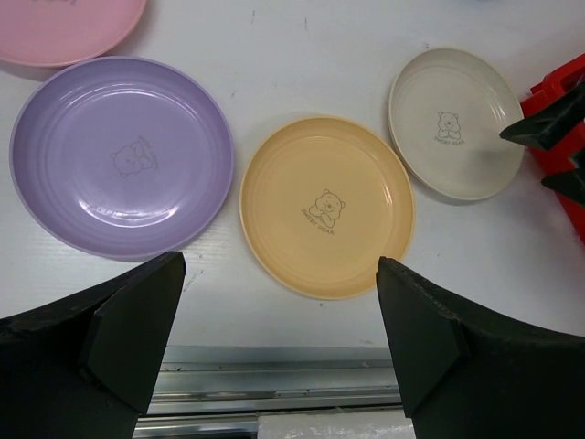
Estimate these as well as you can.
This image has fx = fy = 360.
Q1. Suppose a half-photo thumbnail must include the part of the red plastic bin at pixel x=558, y=82. Which half, left or right, should it show? Format: JSON
A1. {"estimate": "right"}

Q2. In a left-right mirrored copy of this photo, which side shows the cream plate at pixel x=452, y=102, right or left? Format: JSON
A2. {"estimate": "left"}

Q3. Sweeping sideways from the photo's centre, which direction gets you to the lilac plate at pixel x=122, y=145 before you hit the edge, left or right? Format: JSON
A3. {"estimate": "left"}

